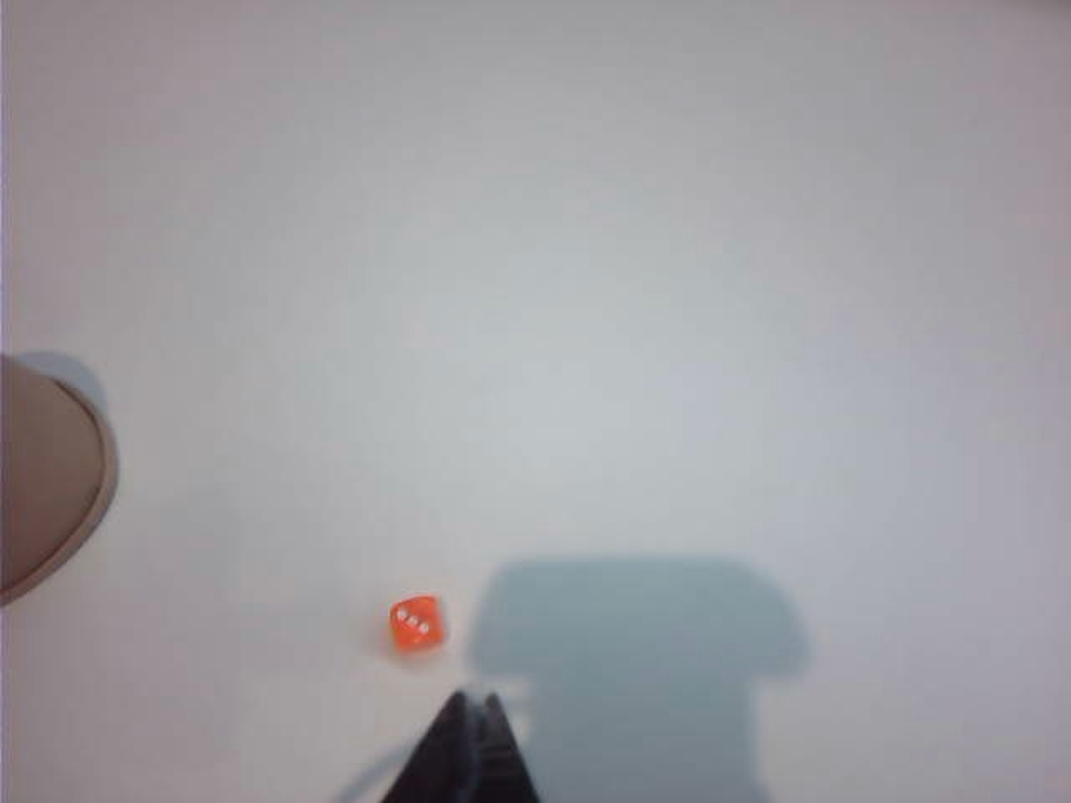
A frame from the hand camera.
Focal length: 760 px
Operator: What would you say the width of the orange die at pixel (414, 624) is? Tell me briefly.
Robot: The true width of the orange die at pixel (414, 624) is 14 mm.
